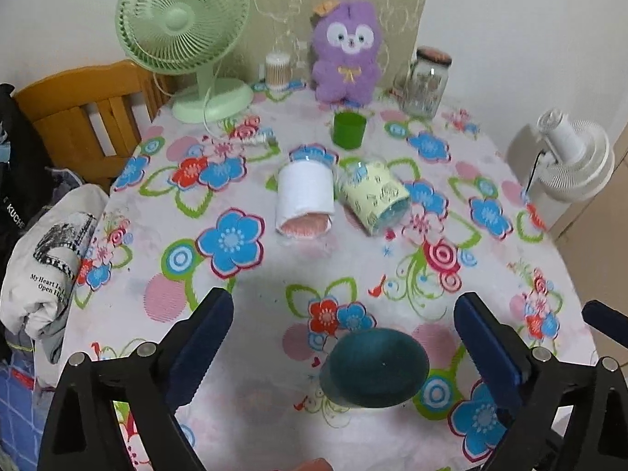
the flowered tablecloth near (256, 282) distance from lens - 29 centimeters
the pale yellow patterned cup near (376, 195) depth - 31 centimeters
grip width for the pale yellow patterned cup near (376, 195) - 7 centimeters
farther object (the white fan near (569, 154) | the small green cup near (348, 130)) - the white fan
the white cup near (304, 195) compared to the purple plush toy, nearer - the white cup
